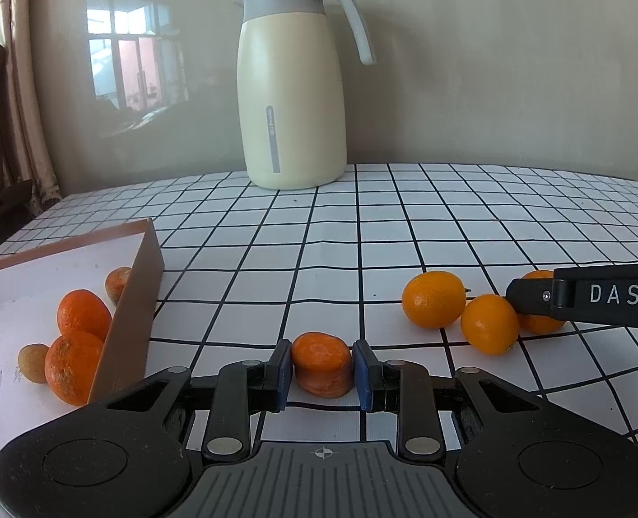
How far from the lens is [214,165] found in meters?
0.53

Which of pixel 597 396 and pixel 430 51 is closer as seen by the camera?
pixel 597 396

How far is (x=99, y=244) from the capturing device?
0.768 ft

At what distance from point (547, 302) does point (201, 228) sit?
0.31 meters

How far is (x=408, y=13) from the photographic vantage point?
0.39 metres

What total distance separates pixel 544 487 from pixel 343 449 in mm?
41

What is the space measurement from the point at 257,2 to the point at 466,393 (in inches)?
16.11

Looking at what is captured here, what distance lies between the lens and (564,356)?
0.493 feet

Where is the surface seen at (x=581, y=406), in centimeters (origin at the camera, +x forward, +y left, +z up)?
(12.0, -13.3, -7.4)

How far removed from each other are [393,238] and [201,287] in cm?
16.0

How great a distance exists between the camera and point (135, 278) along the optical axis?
18.4cm

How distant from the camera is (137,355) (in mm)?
163

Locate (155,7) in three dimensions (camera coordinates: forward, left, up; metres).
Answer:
(0.394, 0.273, 0.420)

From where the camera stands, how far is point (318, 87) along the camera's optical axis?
0.35 m

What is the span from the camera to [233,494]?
0.05 metres

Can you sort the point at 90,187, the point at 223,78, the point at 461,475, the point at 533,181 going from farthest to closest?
1. the point at 90,187
2. the point at 223,78
3. the point at 533,181
4. the point at 461,475

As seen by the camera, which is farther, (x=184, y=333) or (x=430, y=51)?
(x=430, y=51)

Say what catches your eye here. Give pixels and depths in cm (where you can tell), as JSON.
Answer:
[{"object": "cream thermos jug", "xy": [293, 91], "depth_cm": 34.1}, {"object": "short carrot chunk", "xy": [322, 364], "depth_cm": 13.1}, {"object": "small brown fruit", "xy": [33, 363]}, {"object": "brown-walled white tray", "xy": [135, 312], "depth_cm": 17.4}]
